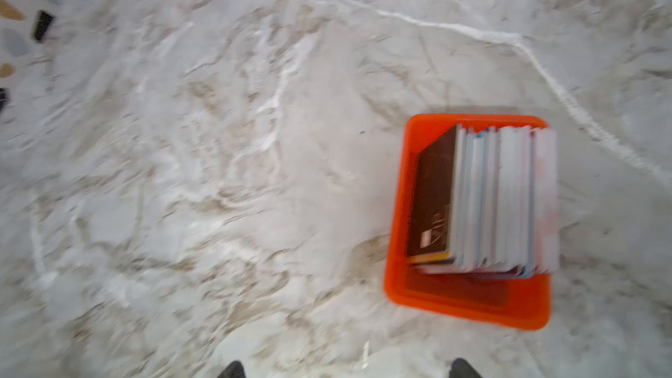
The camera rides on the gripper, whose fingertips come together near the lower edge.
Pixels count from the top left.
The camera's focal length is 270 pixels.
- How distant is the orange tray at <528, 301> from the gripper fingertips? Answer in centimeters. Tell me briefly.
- Something like 13.2 cm.
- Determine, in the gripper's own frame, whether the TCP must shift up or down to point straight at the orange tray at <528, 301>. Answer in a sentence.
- It's down in the gripper's frame.
